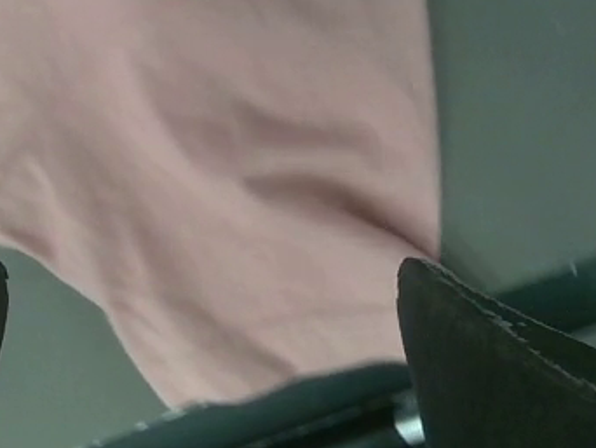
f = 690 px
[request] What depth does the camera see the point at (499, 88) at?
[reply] around 23.8 cm
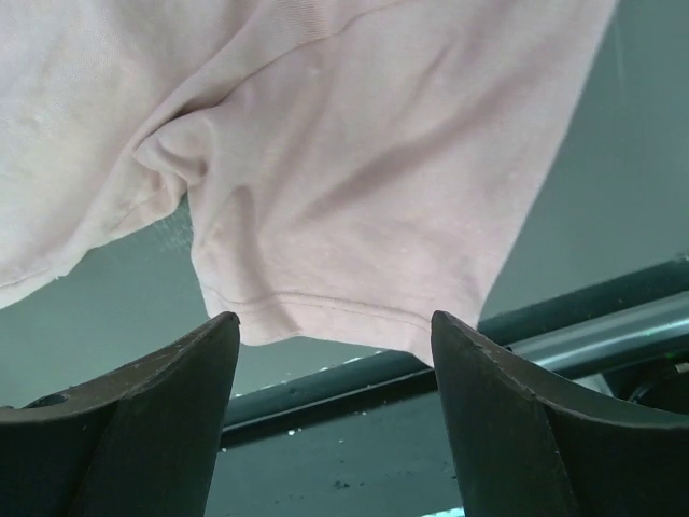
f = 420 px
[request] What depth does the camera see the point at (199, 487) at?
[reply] around 10.7 cm
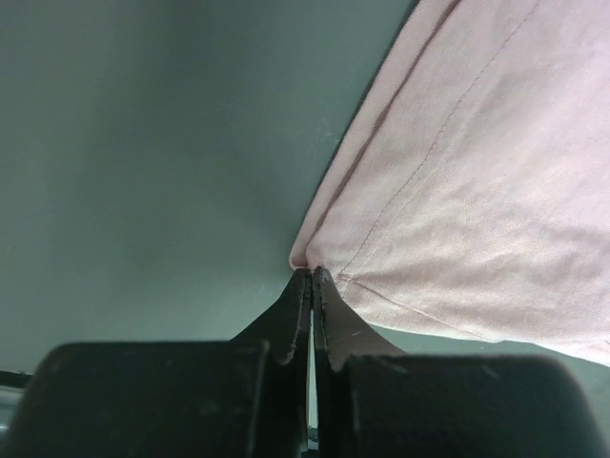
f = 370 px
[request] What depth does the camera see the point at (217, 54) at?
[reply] around 10.5 cm
